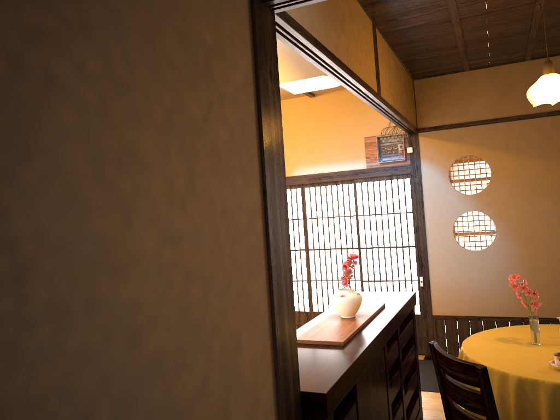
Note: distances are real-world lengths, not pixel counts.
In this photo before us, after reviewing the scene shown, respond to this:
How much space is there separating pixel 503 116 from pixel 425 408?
299cm

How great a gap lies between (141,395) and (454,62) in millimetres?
4647

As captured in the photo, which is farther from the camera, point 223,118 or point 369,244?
point 369,244

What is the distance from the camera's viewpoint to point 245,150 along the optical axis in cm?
163

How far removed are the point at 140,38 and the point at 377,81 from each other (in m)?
2.69

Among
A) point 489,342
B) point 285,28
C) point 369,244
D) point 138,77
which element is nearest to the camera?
point 138,77

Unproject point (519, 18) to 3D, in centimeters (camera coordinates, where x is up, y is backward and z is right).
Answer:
(138, -378, 187)

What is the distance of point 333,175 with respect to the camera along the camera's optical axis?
5.75m

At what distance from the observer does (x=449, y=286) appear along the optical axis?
5.22 metres

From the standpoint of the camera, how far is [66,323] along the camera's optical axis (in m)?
0.91

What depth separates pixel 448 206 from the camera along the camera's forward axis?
5.23m

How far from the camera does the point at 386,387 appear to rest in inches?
109

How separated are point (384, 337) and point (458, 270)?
2.79m

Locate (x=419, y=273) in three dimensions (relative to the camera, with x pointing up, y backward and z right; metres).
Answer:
(-0.86, -5.34, 1.54)

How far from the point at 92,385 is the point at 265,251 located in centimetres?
83

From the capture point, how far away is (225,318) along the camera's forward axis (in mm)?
1426

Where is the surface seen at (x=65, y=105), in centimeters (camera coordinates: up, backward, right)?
(18, -95, -42)

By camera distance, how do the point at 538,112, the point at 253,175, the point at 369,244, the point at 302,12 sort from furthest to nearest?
the point at 369,244 > the point at 538,112 > the point at 302,12 > the point at 253,175

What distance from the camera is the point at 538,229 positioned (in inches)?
192

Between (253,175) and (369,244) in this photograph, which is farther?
(369,244)

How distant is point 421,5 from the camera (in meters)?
3.40

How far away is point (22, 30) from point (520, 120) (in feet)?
16.5

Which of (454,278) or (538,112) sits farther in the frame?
(454,278)
